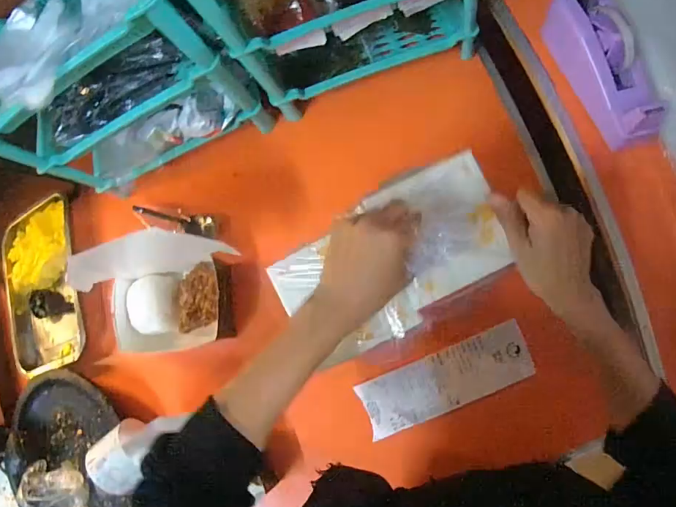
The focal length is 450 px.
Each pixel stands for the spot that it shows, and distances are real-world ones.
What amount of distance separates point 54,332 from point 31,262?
0.139 meters

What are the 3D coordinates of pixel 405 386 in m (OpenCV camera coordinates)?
(0.088, 0.173, 0.564)

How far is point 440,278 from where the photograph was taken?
38.7cm

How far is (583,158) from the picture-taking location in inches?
18.68

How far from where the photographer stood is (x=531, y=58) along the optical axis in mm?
504

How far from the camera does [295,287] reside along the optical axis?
1.327ft

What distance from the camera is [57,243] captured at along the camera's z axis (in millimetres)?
689

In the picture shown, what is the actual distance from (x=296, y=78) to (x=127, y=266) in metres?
0.374

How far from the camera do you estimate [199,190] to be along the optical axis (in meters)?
0.689

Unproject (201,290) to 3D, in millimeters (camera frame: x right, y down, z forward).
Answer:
(-193, 48, 616)

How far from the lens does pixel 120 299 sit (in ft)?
2.077

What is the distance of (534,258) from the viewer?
338mm

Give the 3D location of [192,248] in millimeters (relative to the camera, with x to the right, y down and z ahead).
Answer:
(-214, -12, 641)

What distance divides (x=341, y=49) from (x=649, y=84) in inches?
17.01

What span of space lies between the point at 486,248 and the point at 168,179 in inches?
20.78

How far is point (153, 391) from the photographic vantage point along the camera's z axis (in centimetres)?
60.8
